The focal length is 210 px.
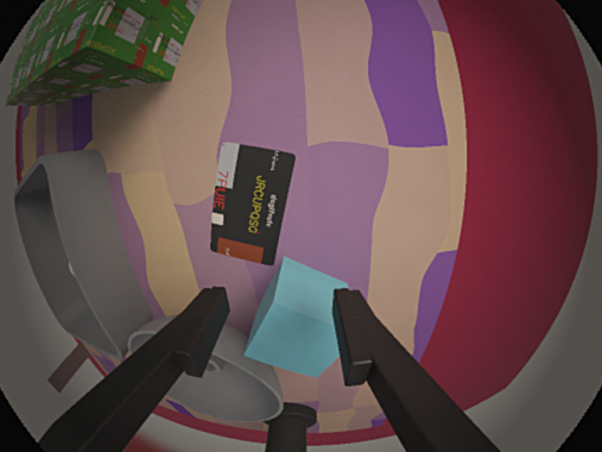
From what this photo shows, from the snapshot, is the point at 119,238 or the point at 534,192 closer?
the point at 119,238

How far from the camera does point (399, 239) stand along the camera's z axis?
0.154 m

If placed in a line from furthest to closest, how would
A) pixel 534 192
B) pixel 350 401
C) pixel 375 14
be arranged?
pixel 534 192 → pixel 350 401 → pixel 375 14

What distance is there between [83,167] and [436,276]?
1.106 ft

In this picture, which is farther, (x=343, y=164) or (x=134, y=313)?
(x=134, y=313)

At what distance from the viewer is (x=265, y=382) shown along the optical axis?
0.403ft

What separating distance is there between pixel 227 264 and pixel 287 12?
0.684 feet

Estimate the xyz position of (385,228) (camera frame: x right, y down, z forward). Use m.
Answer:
(0.064, 0.002, 0.151)

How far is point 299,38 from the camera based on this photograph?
0.110m

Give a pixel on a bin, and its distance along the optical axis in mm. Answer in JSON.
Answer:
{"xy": [83, 248], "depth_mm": 112}

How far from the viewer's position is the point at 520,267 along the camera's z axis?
1141mm

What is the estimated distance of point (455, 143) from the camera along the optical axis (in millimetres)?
128

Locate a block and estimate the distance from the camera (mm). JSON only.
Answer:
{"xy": [296, 321], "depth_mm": 111}

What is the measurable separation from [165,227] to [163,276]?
0.176 ft

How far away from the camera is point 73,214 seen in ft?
0.335

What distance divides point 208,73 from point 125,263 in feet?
0.636

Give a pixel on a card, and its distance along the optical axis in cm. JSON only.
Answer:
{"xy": [249, 201], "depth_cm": 14.7}

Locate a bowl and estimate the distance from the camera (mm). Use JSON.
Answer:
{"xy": [226, 387], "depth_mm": 192}

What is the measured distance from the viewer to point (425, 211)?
14.6 centimetres

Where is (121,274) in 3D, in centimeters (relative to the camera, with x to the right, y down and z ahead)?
(-18.0, 4.8, 15.6)

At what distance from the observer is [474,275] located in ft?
3.810
